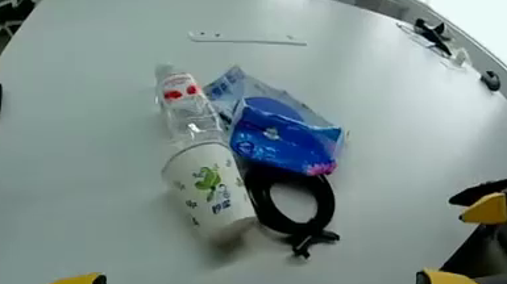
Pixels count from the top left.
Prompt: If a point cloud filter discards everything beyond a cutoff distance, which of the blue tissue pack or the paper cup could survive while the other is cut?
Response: the paper cup

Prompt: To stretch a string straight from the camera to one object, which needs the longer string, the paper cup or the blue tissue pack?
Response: the blue tissue pack

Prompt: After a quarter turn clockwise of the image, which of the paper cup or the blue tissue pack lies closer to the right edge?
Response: the blue tissue pack

